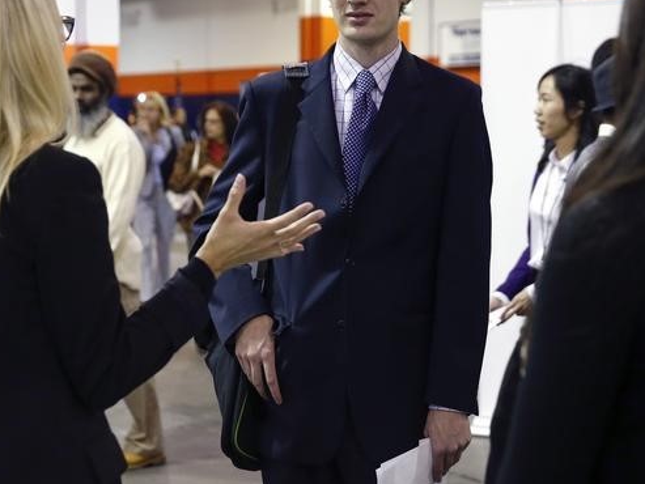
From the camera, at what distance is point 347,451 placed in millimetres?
2109

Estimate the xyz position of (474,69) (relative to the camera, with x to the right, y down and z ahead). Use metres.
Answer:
(2.01, -2.28, 15.46)

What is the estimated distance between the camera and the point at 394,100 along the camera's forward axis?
2150 mm

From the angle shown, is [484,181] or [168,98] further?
[168,98]

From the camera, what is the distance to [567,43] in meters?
5.07

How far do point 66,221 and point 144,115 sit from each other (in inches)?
313

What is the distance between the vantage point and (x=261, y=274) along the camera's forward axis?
2.21 metres

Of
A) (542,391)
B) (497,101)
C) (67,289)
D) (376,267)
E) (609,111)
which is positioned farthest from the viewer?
(497,101)

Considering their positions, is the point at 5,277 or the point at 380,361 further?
the point at 380,361

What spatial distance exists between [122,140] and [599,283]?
3375 mm

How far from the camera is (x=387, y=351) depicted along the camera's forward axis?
2.11 m

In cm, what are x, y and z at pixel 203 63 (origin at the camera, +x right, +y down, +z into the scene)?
(-213, -320, 2100)

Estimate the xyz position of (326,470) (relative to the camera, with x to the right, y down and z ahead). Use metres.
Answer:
(0.01, 0.41, 2.13)

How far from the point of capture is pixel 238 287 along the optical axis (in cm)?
217

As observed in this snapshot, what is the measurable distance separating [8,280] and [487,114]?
153 inches

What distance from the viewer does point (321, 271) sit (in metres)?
2.11

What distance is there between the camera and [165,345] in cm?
167

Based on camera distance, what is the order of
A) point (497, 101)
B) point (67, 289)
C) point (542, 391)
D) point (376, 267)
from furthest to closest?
point (497, 101) > point (376, 267) > point (67, 289) > point (542, 391)

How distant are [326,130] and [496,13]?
128 inches

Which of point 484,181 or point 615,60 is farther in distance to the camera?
point 484,181

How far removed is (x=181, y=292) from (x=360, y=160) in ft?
1.87

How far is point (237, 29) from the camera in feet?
65.9

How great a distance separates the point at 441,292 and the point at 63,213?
81cm
